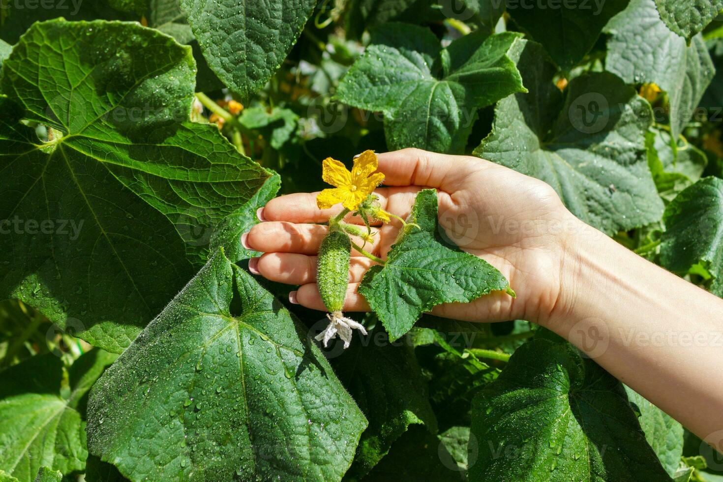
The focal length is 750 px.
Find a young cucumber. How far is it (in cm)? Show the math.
Pixel: (334, 269)
Opposite edges: (331, 312), (336, 230)
Apparent size = sqrt((336 - 331)**2 + (312 - 230)**2) = 82 px
Real size ~ 4.0 cm
Depth = focal length * real size / apparent size = 750 * 4.0 / 82 = 36.6 cm
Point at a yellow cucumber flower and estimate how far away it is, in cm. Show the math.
Pixel: (349, 181)
Opposite edges: (316, 201), (377, 163)
Apparent size = sqrt((377 - 316)**2 + (201 - 163)**2) = 72 px
Real size ~ 3.5 cm
Depth = focal length * real size / apparent size = 750 * 3.5 / 72 = 36.5 cm
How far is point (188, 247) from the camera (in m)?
0.405
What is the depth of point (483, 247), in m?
0.426
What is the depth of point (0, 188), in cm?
37.8
